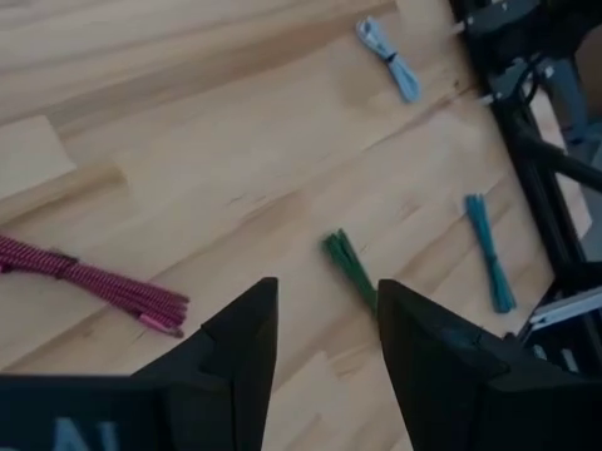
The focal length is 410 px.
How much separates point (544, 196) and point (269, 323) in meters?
0.664

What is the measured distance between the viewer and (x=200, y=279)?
319 mm

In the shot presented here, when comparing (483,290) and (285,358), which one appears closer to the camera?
(285,358)

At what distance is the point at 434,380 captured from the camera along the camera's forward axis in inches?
2.86

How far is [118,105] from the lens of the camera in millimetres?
299

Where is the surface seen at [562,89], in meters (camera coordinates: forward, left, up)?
(1.922, -1.231, 0.641)

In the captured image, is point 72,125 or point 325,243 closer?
point 72,125

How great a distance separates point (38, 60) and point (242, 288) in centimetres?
22.1

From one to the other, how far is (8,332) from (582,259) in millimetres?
753

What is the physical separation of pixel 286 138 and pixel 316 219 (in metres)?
0.082

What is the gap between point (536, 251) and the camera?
24.68 inches

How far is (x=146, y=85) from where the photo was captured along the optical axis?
1.024 feet

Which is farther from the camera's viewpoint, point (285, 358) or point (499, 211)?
point (499, 211)

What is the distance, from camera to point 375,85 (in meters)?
0.462

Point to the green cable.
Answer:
[353,266]

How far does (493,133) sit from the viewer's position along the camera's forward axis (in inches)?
23.41

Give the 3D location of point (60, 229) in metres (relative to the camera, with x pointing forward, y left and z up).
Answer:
(0.268, 0.161, -0.003)

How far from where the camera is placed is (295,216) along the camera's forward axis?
1.242 ft

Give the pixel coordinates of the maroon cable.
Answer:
(48, 266)
